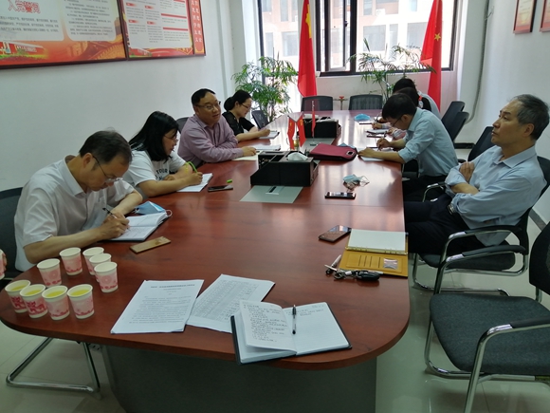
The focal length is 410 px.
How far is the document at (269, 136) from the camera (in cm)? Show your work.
Edge pixels: (258, 137), (278, 135)
Physical span ≈ 19.3 cm
Apparent span = sqrt((278 - 258)^2 + (137 - 135)^2) = 20 px
Distance = focal length * physical span / apparent span = 410 * 19.3 / 20 = 395.6 cm
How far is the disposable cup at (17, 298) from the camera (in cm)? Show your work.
Edge pixels: (18, 280), (18, 313)
Physical span ≈ 10.7 cm
Apparent span = 313 - 280 = 33 px
Distance = focal length * physical span / apparent span = 410 * 10.7 / 33 = 132.9 cm
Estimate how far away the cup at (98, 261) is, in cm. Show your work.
Edge pixels: (91, 266), (110, 254)
Physical span ≈ 8.0 cm
Apparent span = sqrt((110 - 91)^2 + (266 - 254)^2) = 22 px
Distance = focal length * physical span / apparent span = 410 * 8.0 / 22 = 149.1 cm
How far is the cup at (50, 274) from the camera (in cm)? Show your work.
Edge pixels: (49, 258), (49, 287)
Physical span ≈ 10.1 cm
Apparent span = 287 - 258 = 29 px
Distance = focal length * physical span / apparent span = 410 * 10.1 / 29 = 142.8 cm
